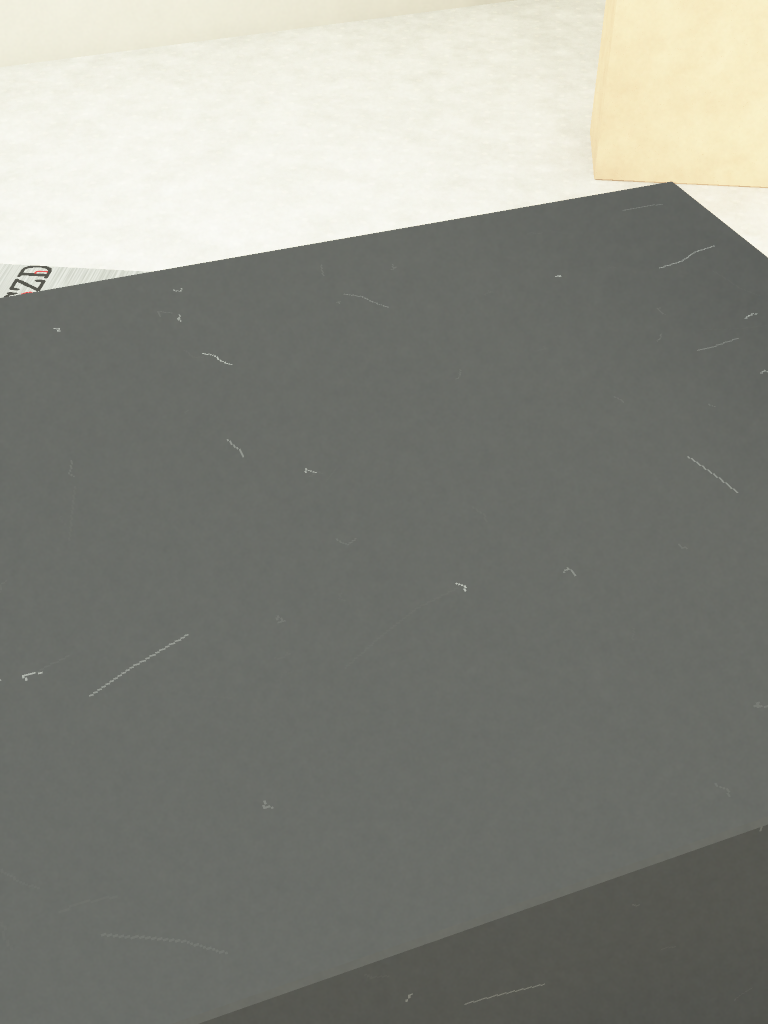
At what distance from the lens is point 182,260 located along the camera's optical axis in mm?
2065

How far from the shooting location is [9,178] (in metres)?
2.30

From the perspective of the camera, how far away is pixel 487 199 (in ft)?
7.38

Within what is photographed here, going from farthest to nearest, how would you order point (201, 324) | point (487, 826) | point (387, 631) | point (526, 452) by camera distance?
point (201, 324)
point (526, 452)
point (387, 631)
point (487, 826)

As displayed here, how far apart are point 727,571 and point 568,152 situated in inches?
91.47

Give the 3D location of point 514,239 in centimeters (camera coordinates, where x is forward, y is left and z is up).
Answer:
(31.6, -3.4, 7.1)

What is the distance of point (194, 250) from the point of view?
2.09 meters

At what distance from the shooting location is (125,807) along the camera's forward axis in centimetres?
18.1

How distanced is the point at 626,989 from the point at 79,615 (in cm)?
11.2

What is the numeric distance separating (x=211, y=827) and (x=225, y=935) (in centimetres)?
1.8

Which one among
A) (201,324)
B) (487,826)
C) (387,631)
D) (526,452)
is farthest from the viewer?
(201,324)

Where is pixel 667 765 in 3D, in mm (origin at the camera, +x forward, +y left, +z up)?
(187, -44, -39)

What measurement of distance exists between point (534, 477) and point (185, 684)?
0.08 metres

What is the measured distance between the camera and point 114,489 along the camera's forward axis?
0.24 metres

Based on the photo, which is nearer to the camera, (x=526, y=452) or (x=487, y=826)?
(x=487, y=826)

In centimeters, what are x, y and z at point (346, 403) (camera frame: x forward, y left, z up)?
(26.0, 0.8, 2.3)

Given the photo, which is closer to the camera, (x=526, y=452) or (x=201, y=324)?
(x=526, y=452)

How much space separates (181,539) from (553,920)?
9.7cm

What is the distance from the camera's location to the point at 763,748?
0.19 m

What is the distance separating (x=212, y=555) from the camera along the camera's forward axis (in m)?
0.22

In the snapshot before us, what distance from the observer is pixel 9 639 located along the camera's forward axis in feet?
0.68

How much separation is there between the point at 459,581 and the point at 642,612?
0.03 m
